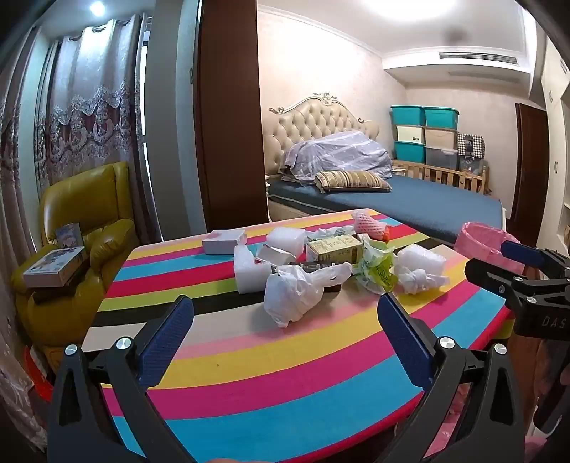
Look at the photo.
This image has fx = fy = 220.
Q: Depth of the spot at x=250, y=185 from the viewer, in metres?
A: 0.889 m
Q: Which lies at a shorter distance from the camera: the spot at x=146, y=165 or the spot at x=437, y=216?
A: The spot at x=437, y=216
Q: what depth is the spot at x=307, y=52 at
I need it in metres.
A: 2.027 m
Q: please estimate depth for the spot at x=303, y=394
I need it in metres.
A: 0.190 m
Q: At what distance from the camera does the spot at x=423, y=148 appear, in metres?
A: 2.814 m
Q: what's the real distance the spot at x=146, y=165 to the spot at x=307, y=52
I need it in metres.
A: 2.286 m
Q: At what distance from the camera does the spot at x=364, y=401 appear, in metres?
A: 0.171 m
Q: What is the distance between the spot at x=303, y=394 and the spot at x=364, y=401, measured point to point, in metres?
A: 0.067 m
